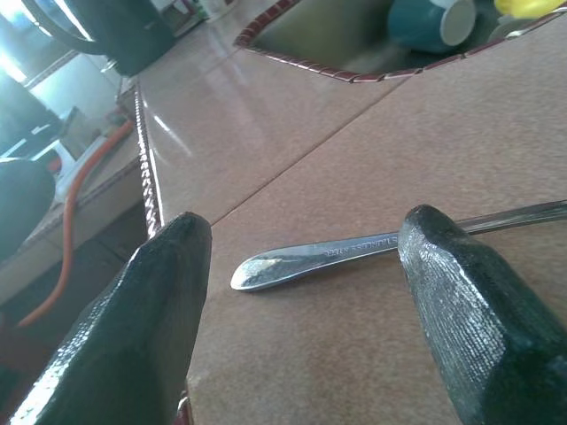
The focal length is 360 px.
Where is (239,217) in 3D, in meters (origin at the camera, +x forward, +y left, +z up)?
(0.171, 0.021, -0.004)

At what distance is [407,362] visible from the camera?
0.09 m

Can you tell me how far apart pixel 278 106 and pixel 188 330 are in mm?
186

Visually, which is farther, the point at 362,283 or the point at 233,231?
the point at 233,231

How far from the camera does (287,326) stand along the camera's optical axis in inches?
4.47

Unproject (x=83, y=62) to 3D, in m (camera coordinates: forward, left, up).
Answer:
(0.982, 0.553, 0.405)

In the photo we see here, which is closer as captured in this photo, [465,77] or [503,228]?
[503,228]

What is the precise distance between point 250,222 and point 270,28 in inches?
16.48

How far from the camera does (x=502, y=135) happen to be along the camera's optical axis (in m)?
0.12

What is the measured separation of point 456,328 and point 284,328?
0.06m

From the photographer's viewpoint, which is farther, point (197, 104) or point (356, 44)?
point (356, 44)

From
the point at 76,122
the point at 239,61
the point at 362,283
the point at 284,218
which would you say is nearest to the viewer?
the point at 362,283

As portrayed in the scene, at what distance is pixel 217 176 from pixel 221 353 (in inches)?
4.60

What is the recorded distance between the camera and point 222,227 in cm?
17.1

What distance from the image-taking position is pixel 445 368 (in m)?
0.08

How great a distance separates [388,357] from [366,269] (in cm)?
2.9

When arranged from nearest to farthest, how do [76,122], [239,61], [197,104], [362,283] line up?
[362,283], [197,104], [239,61], [76,122]

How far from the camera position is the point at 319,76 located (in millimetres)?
241

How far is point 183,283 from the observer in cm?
7.6

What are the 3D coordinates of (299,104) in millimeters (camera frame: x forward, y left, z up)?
(225, -10, 66)

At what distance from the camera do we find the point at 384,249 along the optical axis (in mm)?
113

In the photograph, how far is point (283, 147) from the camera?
7.72 inches
